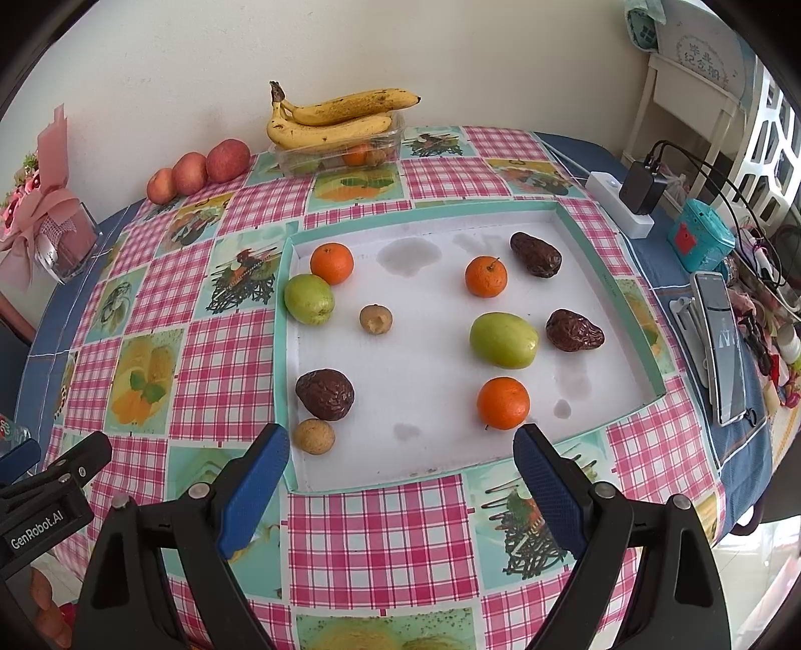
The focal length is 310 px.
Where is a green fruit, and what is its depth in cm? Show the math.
Position in the image: (501, 339)
Edges: (497, 365), (510, 314)
Apparent size = √((510 - 497)² + (365 - 314)²) = 53 px
True size ≈ 3.7 cm
Depth = focal length · true size / apparent size = 310 · 3.7 / 53 = 21.6 cm
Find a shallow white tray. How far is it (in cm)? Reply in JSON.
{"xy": [413, 423], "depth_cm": 20.8}
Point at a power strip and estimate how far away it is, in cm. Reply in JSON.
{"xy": [602, 186], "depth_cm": 31.5}
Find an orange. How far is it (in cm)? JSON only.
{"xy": [501, 402], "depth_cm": 18.5}
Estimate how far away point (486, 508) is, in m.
0.177
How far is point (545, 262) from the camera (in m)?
0.236
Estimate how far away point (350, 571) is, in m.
0.157
